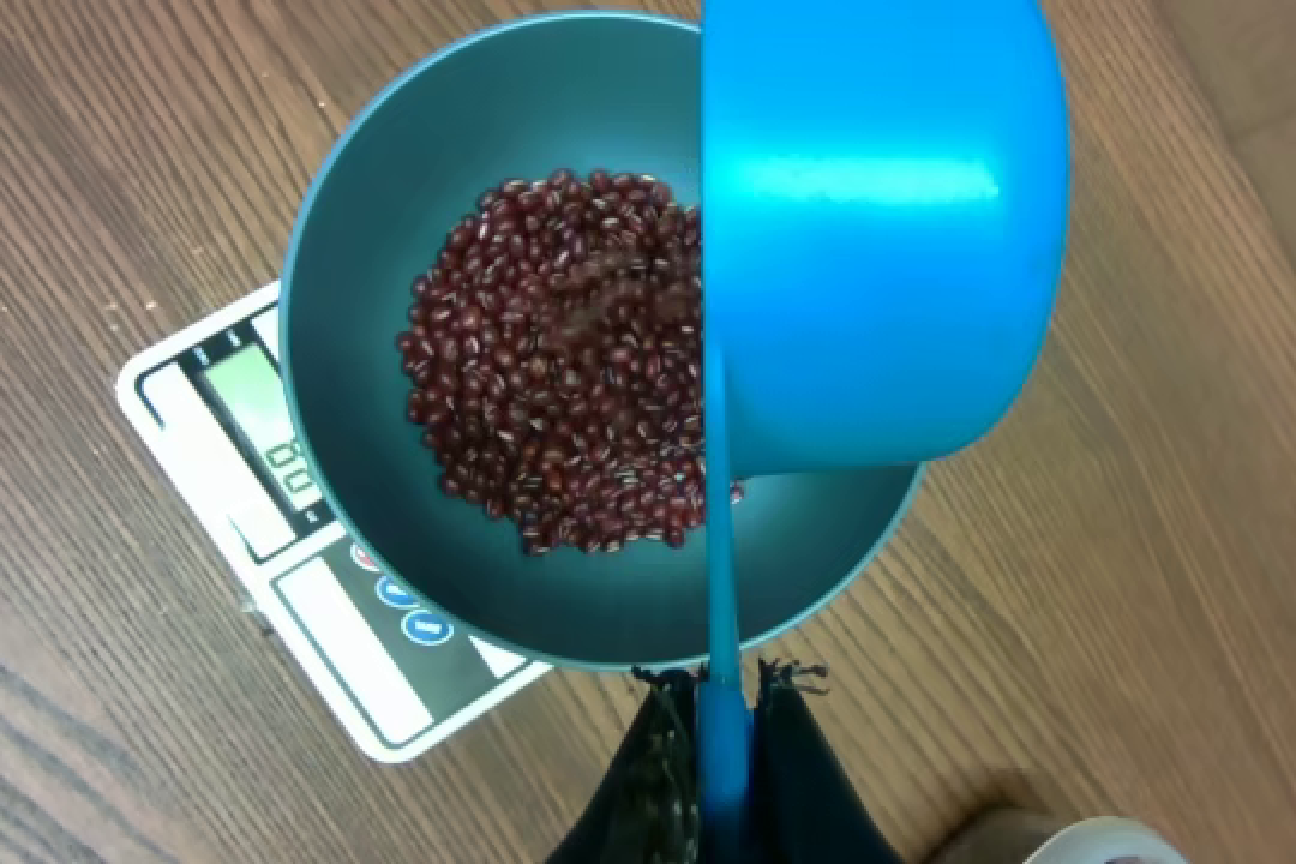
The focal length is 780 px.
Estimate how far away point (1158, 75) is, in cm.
39.1
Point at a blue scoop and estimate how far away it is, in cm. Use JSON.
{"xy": [884, 116], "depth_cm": 9.8}
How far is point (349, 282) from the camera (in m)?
0.20
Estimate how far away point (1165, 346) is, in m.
0.38
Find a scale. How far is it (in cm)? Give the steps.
Location: (404, 673)
Edges: (182, 328), (462, 724)
Apparent size = sqrt((462 - 182)**2 + (724 - 328)**2) = 485 px
True size ~ 15.3 cm
Depth = focal length * true size / apparent size = 780 * 15.3 / 485 = 24.6 cm
